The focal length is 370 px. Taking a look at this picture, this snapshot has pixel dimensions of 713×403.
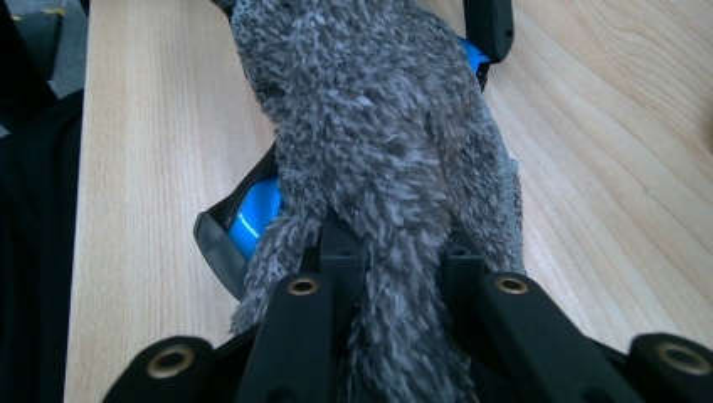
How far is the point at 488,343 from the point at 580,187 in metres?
0.115

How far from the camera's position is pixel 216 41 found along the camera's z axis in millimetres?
202

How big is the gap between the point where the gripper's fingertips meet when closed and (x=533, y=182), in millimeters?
80

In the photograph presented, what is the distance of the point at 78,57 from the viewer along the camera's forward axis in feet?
3.493

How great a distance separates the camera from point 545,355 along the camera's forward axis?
53mm

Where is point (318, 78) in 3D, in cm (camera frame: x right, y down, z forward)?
(-1.0, -3.2, 9.5)

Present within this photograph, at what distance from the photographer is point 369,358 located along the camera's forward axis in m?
0.072

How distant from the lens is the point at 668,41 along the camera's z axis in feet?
0.605

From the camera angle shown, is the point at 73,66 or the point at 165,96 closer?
the point at 165,96

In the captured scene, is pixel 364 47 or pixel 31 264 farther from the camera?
pixel 31 264

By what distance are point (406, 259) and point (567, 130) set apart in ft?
0.428

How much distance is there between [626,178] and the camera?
0.500ft

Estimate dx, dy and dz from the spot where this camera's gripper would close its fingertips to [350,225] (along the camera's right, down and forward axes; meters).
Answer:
(-0.010, -0.001, -0.027)

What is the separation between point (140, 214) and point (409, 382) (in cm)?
13.9

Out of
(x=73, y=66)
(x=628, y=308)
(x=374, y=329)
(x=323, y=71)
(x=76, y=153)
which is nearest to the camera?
(x=374, y=329)

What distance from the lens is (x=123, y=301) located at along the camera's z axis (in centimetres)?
14.1

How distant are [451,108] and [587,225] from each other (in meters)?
0.086

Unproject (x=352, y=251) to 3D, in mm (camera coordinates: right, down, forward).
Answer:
(-1, 11, 78)

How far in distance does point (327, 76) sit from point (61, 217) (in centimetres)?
21.0

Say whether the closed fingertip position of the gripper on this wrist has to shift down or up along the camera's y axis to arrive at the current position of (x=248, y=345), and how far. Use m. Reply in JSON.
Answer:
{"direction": "down", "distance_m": 0.020}

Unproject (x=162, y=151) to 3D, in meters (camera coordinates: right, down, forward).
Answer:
(-0.091, -0.023, 0.171)

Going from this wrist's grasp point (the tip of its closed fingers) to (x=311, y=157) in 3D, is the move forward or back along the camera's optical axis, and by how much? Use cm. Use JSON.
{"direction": "back", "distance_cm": 1.9}

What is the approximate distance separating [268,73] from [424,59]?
0.047 metres

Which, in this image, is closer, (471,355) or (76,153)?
(471,355)

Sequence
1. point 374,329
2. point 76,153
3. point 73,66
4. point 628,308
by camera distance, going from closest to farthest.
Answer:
1. point 374,329
2. point 628,308
3. point 76,153
4. point 73,66

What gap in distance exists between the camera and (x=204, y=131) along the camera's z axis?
0.175 m

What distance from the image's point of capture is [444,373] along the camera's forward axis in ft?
0.231
